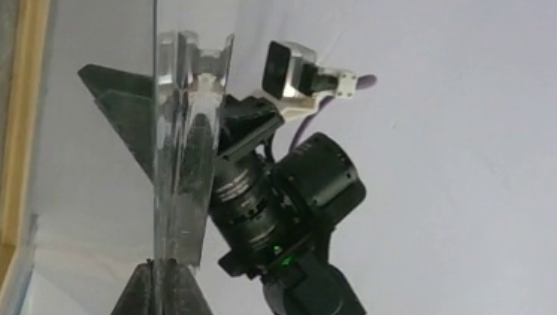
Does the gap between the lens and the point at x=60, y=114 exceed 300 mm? yes
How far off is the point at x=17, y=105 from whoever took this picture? 403 mm
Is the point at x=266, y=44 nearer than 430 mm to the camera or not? no
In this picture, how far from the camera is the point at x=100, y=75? 487 mm
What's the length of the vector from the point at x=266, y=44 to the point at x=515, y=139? 300 mm
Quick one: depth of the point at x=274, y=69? 529 mm
